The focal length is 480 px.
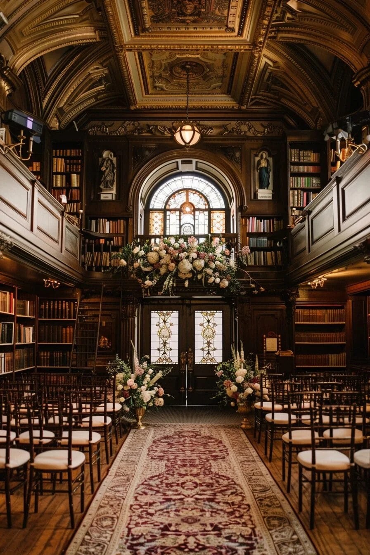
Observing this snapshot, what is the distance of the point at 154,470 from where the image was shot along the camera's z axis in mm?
5625

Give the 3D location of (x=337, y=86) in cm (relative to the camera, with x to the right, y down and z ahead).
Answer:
(296, -369, 934)

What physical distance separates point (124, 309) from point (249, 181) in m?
4.05

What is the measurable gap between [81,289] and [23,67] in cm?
445

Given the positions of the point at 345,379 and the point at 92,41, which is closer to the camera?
the point at 345,379

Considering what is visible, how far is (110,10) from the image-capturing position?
7.53 meters

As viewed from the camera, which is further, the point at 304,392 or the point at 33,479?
the point at 304,392

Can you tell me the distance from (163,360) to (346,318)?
4086 mm

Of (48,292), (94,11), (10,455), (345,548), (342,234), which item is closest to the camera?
(345,548)

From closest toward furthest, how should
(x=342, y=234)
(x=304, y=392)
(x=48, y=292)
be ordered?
(x=304, y=392), (x=342, y=234), (x=48, y=292)

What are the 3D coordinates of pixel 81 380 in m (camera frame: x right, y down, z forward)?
(-1.51, 1.50, 7.06)

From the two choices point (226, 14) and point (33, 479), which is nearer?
point (33, 479)

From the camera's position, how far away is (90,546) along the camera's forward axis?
11.7 ft

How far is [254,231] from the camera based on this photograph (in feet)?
35.4

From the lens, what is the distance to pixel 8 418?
3982 mm

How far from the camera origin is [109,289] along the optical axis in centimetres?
1033

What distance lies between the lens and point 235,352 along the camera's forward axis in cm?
1030

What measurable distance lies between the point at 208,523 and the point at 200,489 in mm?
885

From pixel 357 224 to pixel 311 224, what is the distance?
240cm

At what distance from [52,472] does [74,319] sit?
619cm

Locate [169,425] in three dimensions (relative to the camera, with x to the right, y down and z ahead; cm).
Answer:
(-27, 256, 838)

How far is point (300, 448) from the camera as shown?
5.55 metres

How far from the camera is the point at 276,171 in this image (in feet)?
36.4
